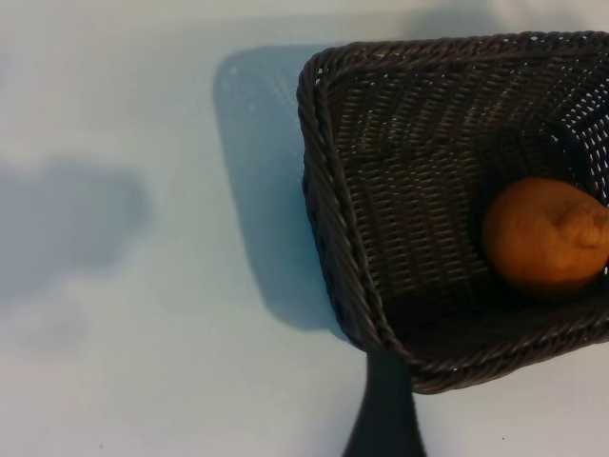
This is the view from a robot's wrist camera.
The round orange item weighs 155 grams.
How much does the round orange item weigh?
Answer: The round orange item weighs 155 grams.
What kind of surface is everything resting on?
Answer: A smooth, pale surface
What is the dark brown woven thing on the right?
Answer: A basket
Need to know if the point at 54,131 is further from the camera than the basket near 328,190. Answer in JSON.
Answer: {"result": true}
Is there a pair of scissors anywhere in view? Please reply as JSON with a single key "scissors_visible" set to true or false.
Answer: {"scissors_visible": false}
